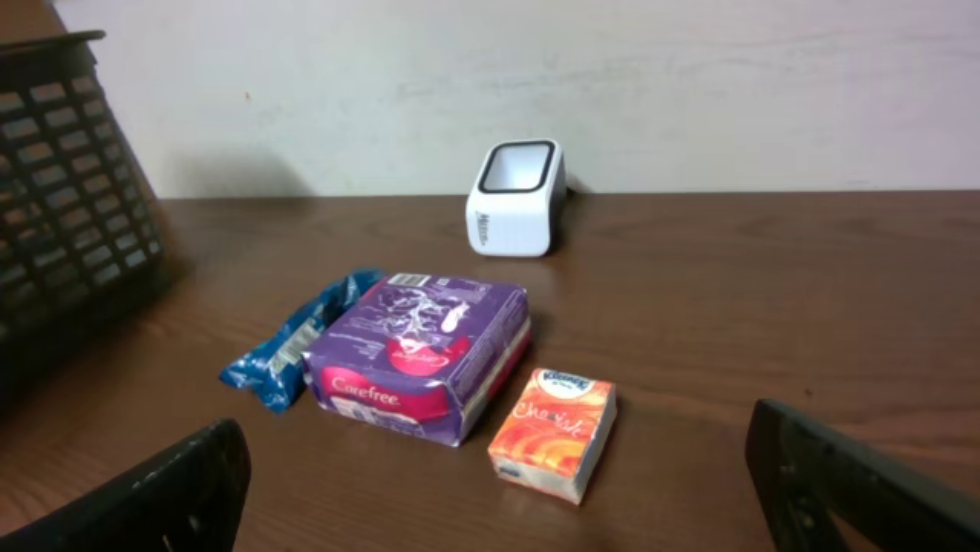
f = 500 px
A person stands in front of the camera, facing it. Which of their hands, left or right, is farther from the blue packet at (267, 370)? left
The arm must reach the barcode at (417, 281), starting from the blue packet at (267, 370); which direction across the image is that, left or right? right
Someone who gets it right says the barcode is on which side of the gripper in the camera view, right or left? left
